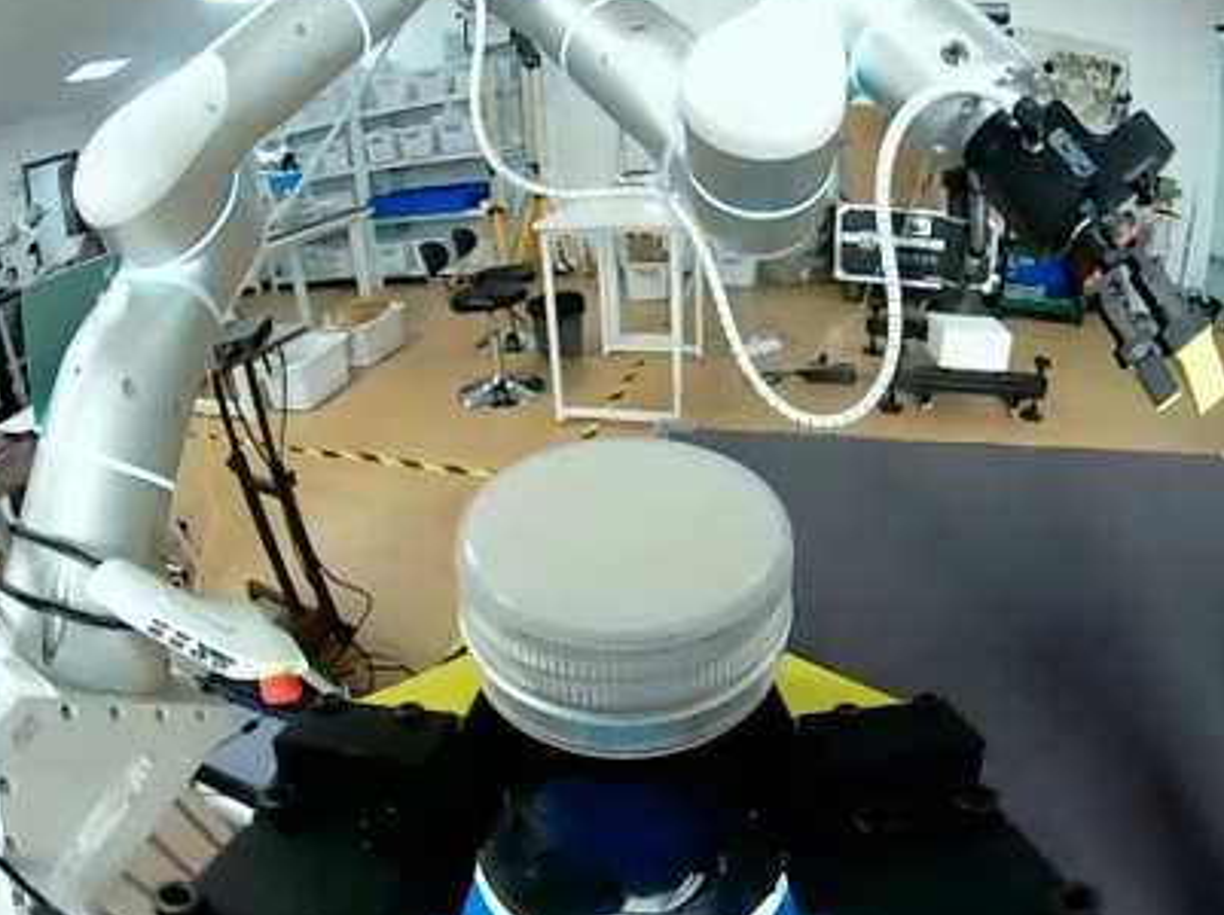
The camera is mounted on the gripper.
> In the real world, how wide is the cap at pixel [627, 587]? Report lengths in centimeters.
~4.1 centimetres
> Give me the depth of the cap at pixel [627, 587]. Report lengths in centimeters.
~7.3 centimetres
